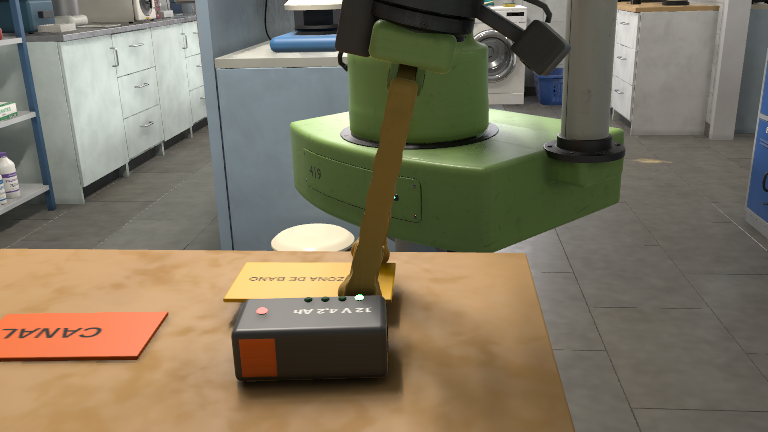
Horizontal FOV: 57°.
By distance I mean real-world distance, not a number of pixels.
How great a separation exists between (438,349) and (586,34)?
1.476 ft

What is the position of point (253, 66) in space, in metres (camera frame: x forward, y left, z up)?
(2.145, 0.398, 0.456)

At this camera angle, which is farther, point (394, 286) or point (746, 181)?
point (746, 181)

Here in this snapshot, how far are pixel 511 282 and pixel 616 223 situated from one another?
292.0cm

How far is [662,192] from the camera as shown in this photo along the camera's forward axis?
3703mm

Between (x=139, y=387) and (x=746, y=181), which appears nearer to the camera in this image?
(x=139, y=387)

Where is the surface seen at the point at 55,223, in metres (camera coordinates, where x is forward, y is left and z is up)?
(3.472, 1.621, -0.037)

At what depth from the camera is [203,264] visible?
21.97 inches

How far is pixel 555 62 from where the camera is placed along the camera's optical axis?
1.300 feet

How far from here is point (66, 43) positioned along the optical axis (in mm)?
3558

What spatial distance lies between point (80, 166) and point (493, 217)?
3.421 metres

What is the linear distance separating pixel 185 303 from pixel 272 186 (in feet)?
5.880

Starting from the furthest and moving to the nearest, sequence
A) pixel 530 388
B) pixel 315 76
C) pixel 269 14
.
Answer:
pixel 269 14 > pixel 315 76 > pixel 530 388

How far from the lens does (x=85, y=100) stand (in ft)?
12.290

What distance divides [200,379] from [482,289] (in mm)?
206

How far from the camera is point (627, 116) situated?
505.7 centimetres

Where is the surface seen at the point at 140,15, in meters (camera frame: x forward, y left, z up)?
(4.433, 1.534, 1.263)

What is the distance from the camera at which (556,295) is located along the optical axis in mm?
2538

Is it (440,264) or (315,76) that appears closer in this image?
(440,264)

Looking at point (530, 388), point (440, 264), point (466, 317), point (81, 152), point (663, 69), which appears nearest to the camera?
point (530, 388)

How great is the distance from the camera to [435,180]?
0.763 m

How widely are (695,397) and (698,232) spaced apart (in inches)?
54.94

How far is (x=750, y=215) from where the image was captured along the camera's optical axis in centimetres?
319.3
